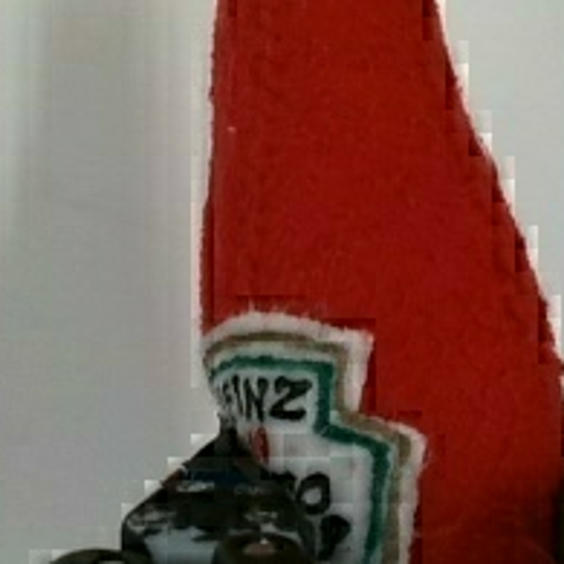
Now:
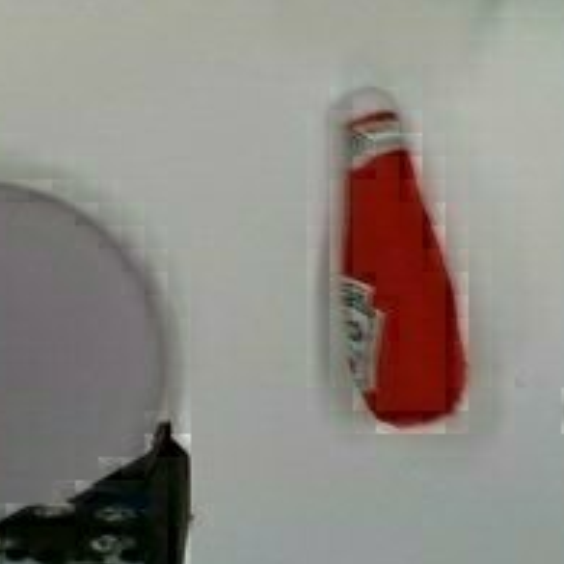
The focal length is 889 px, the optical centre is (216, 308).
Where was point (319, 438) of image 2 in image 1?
out of view
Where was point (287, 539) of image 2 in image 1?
out of view
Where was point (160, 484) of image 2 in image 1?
on the gripper
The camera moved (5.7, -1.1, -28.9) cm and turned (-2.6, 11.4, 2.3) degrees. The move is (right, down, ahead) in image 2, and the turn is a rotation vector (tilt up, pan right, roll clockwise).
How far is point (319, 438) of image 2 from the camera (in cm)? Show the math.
Match in image 1: out of view, so can't triangulate
Estimated depth ≈ 53.5 cm
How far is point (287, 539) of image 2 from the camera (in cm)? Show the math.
Match in image 1: out of view, so can't triangulate
Estimated depth ≈ 53.1 cm
